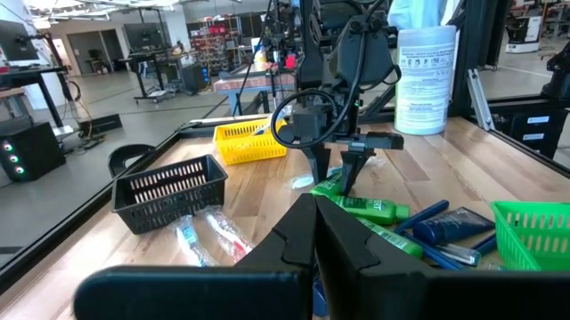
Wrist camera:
Prompt: From the camera, how far is the point at (249, 34) (meters)? Just the number.
Response: 4.35

Prompt: How far off is the point at (191, 28) from whoever took this picture (meters)? Just the number.
Response: 4.38

Prompt: In this photo, does the point at (110, 54) lie less than 3 m from the point the shot was taken from?
Response: Nope

Prompt: For this image, is the camera closer to the point at (286, 62) or not, when compared with the point at (31, 180)?
Response: Yep

Prompt: Does the point at (92, 174) appear closer to the camera than the point at (266, 239) in this picture?
Response: Nope

Prompt: I'd like to know the distance between the point at (110, 54) and the point at (191, 28). Measure in meters. Just the number.
Response: 1.40

